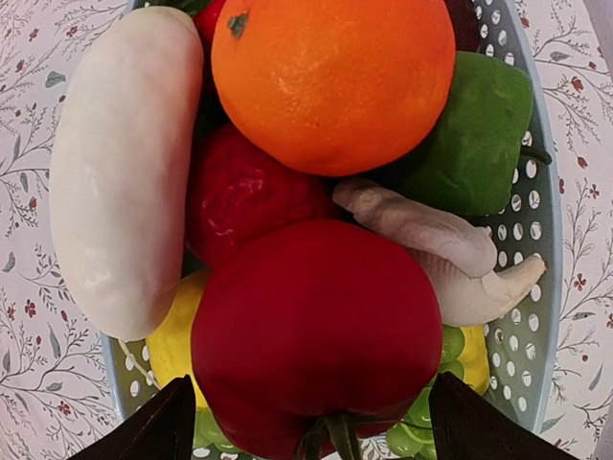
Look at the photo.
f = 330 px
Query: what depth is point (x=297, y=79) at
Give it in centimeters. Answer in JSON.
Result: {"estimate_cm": 6.8}
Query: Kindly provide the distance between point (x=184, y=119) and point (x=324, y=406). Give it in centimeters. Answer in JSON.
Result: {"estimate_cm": 9.6}
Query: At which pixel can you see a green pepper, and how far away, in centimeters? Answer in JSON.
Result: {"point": [476, 143], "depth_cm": 10.3}
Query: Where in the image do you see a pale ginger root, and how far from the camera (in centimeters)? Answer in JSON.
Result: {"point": [431, 241], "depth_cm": 8.9}
